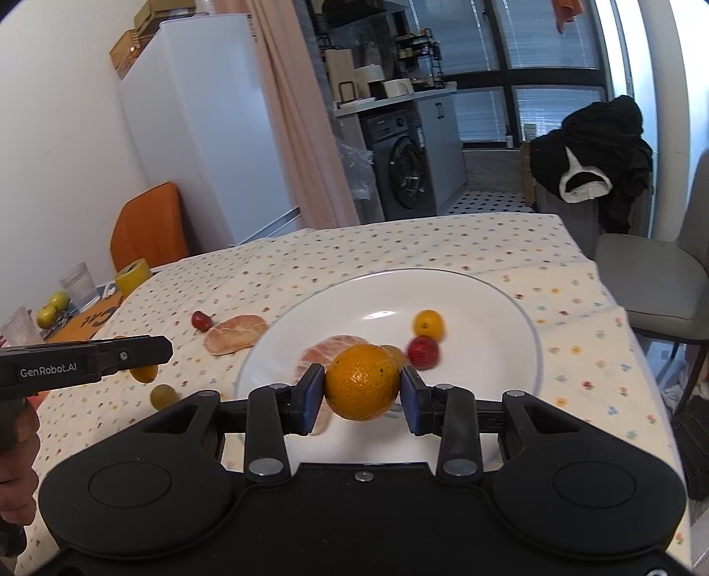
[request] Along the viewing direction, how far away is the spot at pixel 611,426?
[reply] 15.1 cm
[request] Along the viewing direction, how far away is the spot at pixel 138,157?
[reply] 111.1 cm
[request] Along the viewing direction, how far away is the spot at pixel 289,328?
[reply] 26.8 cm
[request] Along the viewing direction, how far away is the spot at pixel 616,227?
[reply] 83.9 cm
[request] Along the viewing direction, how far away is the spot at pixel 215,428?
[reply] 7.6 cm
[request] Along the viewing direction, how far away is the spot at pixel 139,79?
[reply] 82.5 cm
